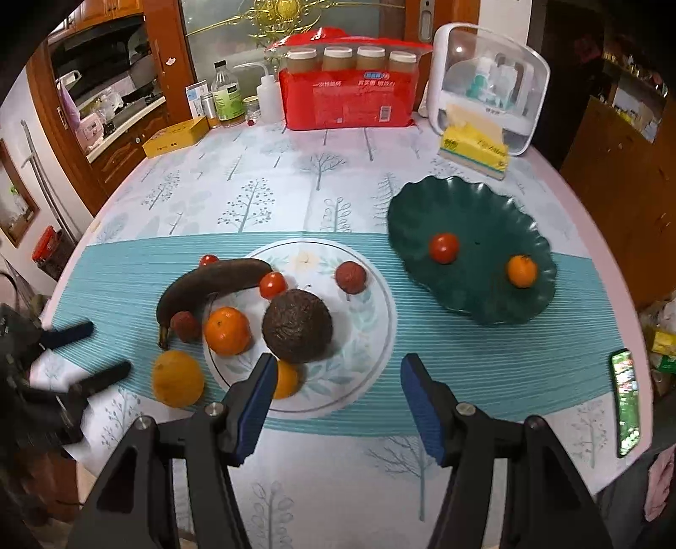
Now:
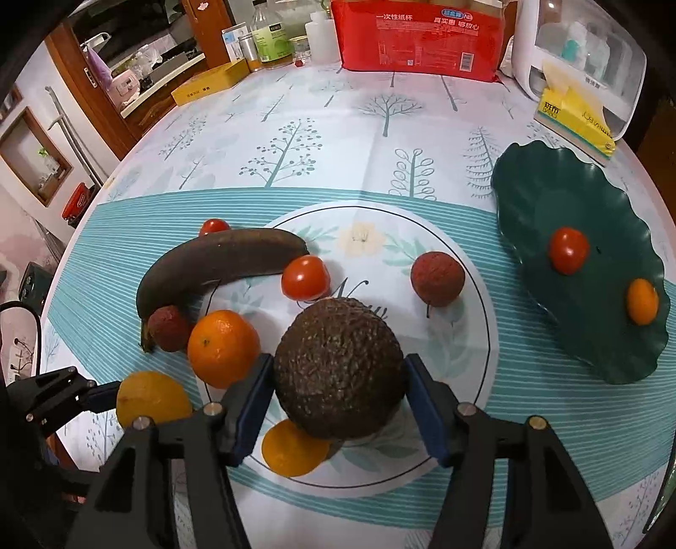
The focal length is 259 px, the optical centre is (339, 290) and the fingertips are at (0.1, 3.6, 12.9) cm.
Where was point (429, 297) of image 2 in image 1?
[347, 289]
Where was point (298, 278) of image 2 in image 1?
[269, 285]
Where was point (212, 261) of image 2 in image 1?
[214, 279]
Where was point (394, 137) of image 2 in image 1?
[324, 190]
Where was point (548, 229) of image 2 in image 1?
[432, 237]
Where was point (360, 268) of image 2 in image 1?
[305, 278]
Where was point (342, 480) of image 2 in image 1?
[310, 404]
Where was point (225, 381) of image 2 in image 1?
[230, 350]
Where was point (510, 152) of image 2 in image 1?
[404, 190]
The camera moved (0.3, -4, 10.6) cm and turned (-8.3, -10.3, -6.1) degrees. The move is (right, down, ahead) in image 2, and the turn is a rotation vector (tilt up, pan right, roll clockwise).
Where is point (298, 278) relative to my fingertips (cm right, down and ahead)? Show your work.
Match in image 1: (269, 285)
Lens distortion: small
Corrected for the turn = (269, 285) rotated by (8.3, 10.3, 6.1) degrees = (319, 243)
Disparity in y = 243 - 278 = -35 px
Pixels from centre = 243 - 290 = -47 px
Depth = (focal length * move down - pixels from centre * move ahead) / disparity = (259 * (-4) - (-47) * 10.6) / (-35) = (-1036 - (-498.2)) / (-35) = -537.8 / (-35) = 15.4 cm
Right of the camera = (x - centre x) * depth / focal length = (298 - 339) * 15.4 / 259 = -2.4 cm
Down from the camera = (y - centre y) * depth / focal length = (278 - 290) * 15.4 / 259 = -0.7 cm
Offset = (right, down, depth) - fingertips = (-2.4, -0.7, 15.4) - (0.1, 3.6, 12.9) = (-2.5, -4.3, 2.5) cm
Between the fingers? no
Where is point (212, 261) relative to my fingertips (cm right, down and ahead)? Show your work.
Match in image 1: (214, 279)
Lens distortion: small
Corrected for the turn = (214, 279) rotated by (8.3, 10.3, 6.1) degrees = (269, 233)
Disparity in x = 269 - 212 = 57 px
Pixels from centre = 269 - 339 = -70 px
Depth = (focal length * move right - pixels from centre * move ahead) / disparity = (259 * 0.3 - (-70) * 10.6) / 57 = (77.7 - (-742)) / 57 = 819.7 / 57 = 14.4 cm
Right of the camera ≈ -7.8 cm
Down from the camera ≈ -1.8 cm
Offset = (right, down, depth) - fingertips = (-7.8, -1.8, 14.4) - (0.1, 3.6, 12.9) = (-7.9, -5.4, 1.5) cm
Between the fingers? no
